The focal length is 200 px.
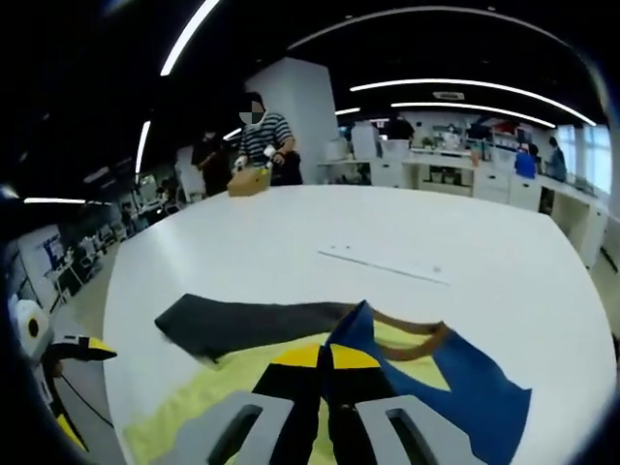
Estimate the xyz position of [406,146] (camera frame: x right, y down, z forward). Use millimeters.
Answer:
(974, -1139, 1980)

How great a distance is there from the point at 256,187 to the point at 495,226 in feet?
4.21

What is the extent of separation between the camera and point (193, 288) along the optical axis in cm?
40.2

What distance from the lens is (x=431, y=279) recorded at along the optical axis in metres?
0.32

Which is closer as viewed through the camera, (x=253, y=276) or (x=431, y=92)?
(x=253, y=276)

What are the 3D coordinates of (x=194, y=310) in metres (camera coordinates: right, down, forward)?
(-0.229, 0.115, 0.311)

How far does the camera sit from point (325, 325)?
27.4 centimetres

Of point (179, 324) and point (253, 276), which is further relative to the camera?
point (253, 276)

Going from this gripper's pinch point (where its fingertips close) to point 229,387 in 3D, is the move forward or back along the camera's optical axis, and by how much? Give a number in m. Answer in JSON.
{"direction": "forward", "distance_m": 0.054}

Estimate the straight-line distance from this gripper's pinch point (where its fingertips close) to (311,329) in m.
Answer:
0.16

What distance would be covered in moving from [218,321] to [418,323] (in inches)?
12.08

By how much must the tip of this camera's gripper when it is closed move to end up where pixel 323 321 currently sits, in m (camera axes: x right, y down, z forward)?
(-0.007, 0.050, 0.155)

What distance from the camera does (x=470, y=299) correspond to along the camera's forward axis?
0.26 m

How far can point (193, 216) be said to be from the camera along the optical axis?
110.0cm

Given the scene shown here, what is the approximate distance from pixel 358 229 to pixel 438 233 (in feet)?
0.70

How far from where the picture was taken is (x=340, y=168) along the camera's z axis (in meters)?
3.03

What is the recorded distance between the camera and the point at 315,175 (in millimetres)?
2871

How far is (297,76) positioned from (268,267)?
10.573ft

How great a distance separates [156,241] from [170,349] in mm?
832

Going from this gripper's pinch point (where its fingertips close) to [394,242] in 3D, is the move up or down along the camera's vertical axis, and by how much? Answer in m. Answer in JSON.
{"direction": "up", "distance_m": 0.066}

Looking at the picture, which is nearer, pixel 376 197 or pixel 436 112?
pixel 376 197

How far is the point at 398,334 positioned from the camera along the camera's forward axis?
234 mm

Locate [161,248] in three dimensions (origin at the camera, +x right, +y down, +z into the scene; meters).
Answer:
(-0.680, 0.004, 0.690)

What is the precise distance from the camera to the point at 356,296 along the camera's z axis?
0.32m

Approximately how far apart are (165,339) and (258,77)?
3.78 meters

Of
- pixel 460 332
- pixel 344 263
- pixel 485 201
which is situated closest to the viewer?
pixel 460 332

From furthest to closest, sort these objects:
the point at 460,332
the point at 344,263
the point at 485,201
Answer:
1. the point at 485,201
2. the point at 344,263
3. the point at 460,332
